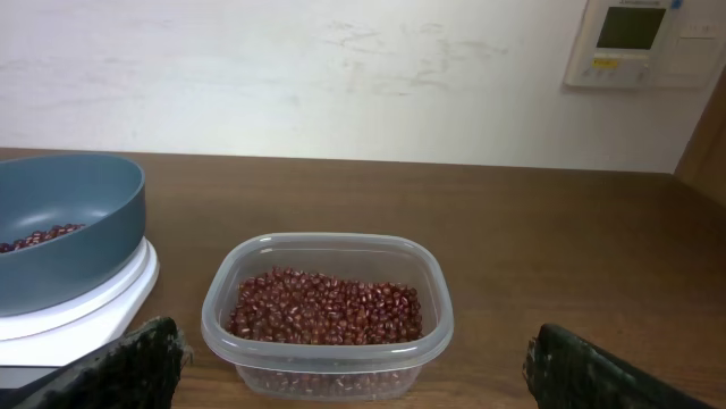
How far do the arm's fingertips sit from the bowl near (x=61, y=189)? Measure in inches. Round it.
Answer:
15 inches
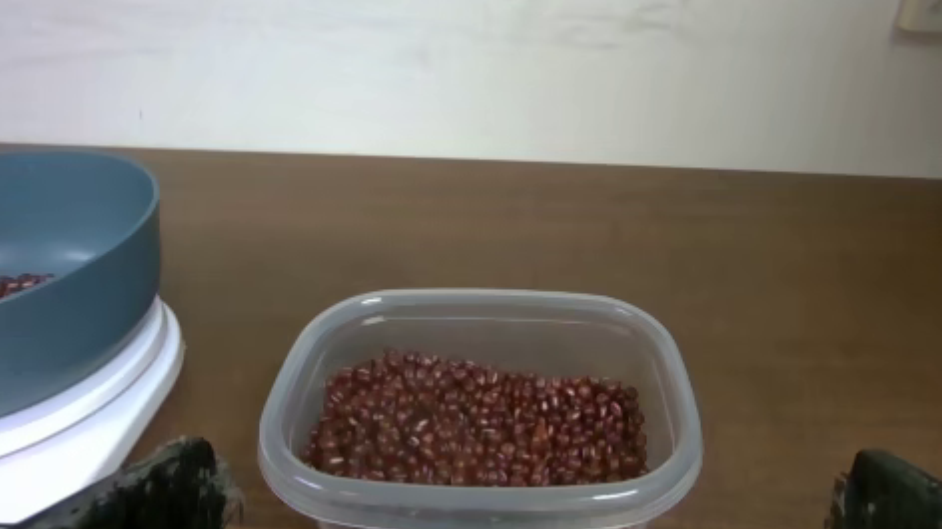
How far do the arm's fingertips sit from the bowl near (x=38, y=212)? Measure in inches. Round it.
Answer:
15 inches
